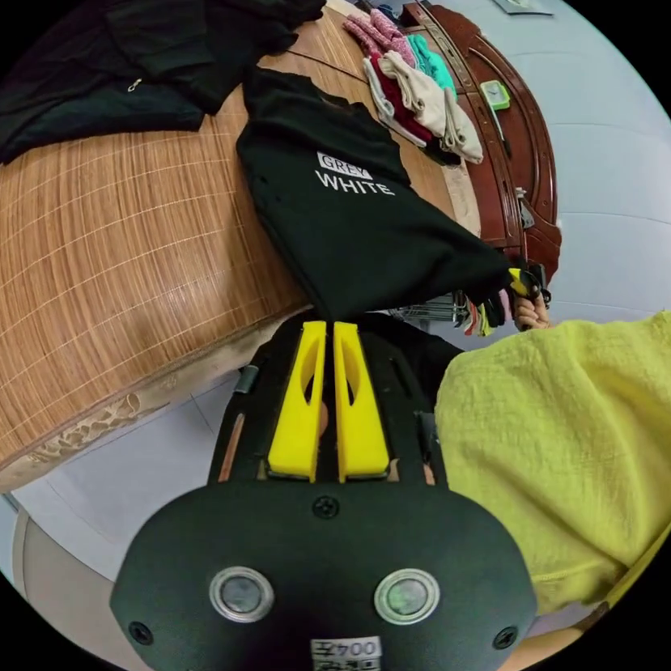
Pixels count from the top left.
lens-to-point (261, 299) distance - 33.0cm
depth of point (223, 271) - 28.7cm
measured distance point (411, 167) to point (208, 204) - 64.5cm
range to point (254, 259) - 31.5cm
